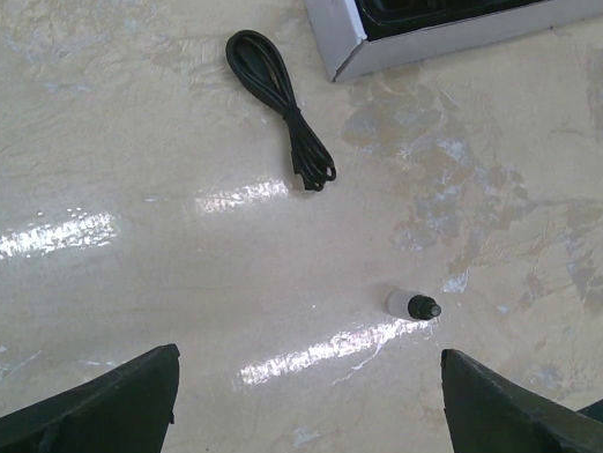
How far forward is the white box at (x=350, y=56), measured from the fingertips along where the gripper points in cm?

20.1 centimeters.

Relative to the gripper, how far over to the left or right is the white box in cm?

Right by 2.0 centimeters.

